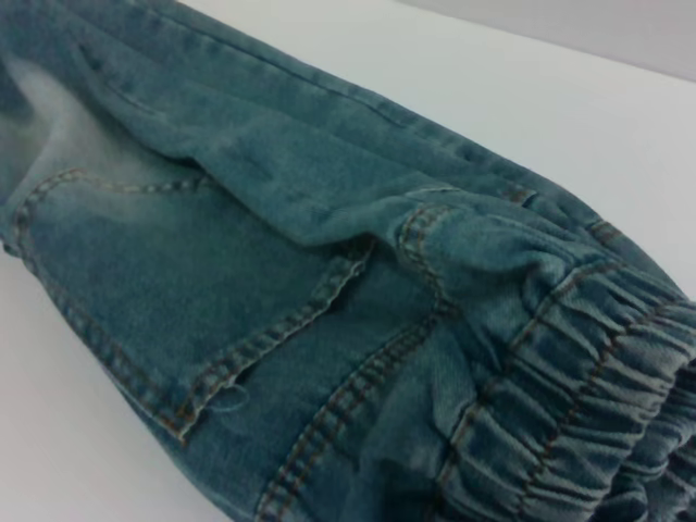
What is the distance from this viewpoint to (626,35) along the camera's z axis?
325 mm

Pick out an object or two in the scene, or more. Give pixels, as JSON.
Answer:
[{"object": "waist elastic", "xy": [566, 404]}]

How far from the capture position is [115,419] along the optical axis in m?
0.252

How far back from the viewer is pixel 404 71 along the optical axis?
36.3 centimetres

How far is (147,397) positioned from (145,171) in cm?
11.0

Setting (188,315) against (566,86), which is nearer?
(188,315)

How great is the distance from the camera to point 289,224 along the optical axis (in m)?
0.265

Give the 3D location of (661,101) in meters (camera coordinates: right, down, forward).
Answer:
(0.147, -0.077, 0.319)

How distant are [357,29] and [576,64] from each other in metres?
0.129

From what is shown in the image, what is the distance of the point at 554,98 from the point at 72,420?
0.264 meters

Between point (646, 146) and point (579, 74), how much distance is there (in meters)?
0.058

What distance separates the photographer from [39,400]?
0.260 metres

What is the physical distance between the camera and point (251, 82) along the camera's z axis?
1.087 feet

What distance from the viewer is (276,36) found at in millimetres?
399

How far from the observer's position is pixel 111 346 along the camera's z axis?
241mm

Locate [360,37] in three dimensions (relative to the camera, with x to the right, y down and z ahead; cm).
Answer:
(0.3, -13.2, 38.8)

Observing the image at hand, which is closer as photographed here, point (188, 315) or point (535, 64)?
point (188, 315)
